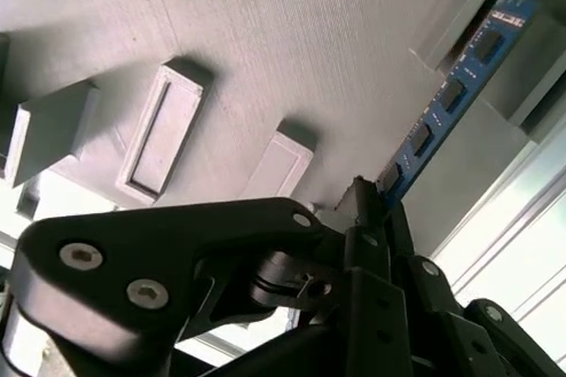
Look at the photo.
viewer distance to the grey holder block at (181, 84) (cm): 16.5
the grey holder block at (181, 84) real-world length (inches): 2.4
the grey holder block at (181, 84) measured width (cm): 1.8
